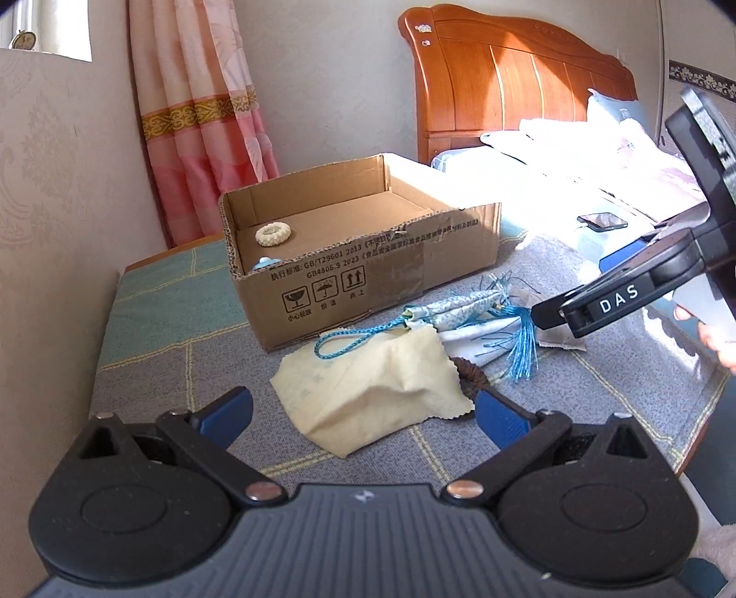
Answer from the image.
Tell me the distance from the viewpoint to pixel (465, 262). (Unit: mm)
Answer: 318
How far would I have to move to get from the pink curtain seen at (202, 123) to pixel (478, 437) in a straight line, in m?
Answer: 0.826
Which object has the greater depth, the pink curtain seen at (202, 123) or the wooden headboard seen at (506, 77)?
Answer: wooden headboard
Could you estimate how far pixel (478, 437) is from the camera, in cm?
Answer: 20.1
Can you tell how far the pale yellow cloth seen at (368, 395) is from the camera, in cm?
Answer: 20.2
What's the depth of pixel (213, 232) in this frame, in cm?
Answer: 78.4
